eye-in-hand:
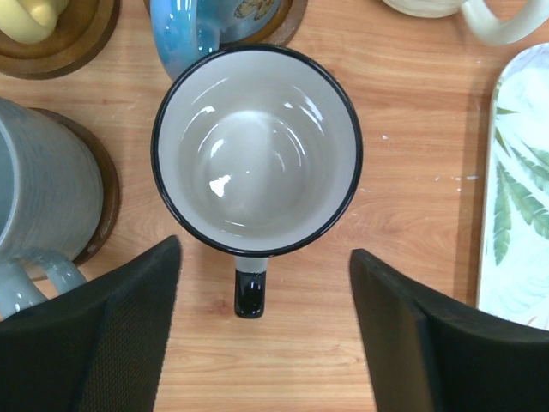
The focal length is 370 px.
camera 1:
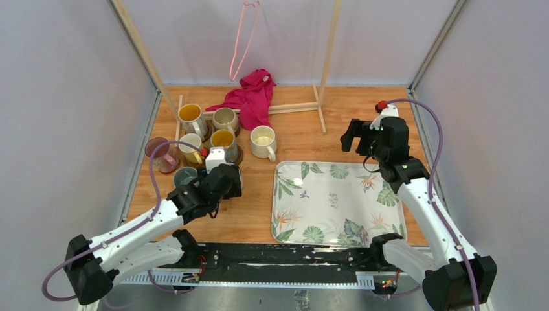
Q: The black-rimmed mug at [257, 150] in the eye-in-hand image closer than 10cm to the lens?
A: no
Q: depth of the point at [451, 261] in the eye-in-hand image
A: around 26.4cm
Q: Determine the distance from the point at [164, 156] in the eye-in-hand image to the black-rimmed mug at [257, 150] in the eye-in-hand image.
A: around 4.4cm
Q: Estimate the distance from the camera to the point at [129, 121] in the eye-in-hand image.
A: around 24.5cm
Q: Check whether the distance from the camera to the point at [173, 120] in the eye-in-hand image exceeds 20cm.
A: no
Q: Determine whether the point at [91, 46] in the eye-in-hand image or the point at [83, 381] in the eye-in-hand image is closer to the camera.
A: the point at [83, 381] in the eye-in-hand image
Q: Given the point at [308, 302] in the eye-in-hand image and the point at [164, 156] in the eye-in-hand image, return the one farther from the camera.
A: the point at [308, 302] in the eye-in-hand image
